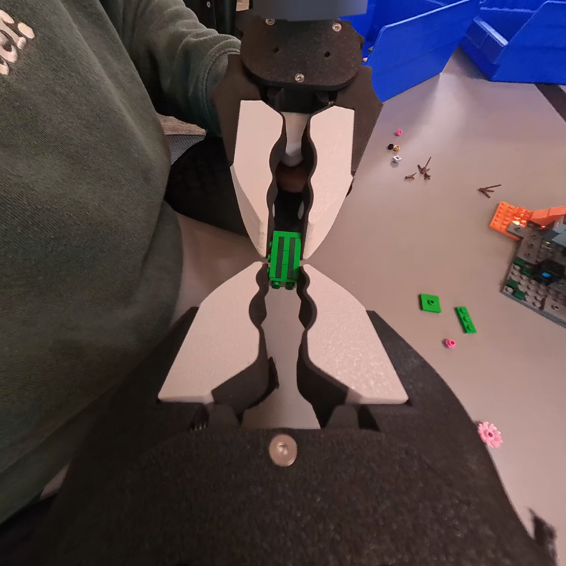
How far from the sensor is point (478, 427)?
0.170 m

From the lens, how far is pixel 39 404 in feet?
0.355

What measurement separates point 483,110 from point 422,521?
573mm

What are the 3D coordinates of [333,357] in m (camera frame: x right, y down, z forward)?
(0.016, 0.023, 0.074)

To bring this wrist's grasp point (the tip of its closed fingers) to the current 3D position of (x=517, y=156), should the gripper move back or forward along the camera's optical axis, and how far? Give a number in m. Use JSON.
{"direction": "forward", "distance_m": 0.193}

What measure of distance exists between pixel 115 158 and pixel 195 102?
0.150 m

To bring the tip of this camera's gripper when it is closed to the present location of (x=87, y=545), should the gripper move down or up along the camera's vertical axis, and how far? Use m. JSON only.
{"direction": "down", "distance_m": 0.051}

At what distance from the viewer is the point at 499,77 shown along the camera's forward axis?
0.443 m

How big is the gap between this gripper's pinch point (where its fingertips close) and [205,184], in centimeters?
16.9

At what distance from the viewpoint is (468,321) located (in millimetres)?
208

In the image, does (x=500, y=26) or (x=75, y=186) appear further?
(x=500, y=26)

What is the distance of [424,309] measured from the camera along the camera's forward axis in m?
0.213

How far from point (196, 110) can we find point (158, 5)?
95 mm

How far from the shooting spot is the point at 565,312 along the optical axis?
0.212 m

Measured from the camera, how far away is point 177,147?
0.317 m

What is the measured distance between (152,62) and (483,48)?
58.9 centimetres

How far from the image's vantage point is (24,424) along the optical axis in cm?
10.4

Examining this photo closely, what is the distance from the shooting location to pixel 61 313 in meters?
0.115

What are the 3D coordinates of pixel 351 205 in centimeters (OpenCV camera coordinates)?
(8.0, -9.1, 27.7)

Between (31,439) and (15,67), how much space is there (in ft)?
0.547

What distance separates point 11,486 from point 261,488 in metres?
0.172

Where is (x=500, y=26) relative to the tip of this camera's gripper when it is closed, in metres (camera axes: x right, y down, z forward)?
(0.471, -0.547, 0.370)

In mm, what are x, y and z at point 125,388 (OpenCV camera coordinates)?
(-43, 29, 65)

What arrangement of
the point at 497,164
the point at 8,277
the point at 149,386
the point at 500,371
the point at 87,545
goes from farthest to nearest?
the point at 497,164, the point at 500,371, the point at 8,277, the point at 149,386, the point at 87,545

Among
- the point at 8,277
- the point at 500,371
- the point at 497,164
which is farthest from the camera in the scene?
the point at 497,164

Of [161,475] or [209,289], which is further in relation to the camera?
[209,289]

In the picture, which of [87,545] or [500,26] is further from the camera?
[500,26]
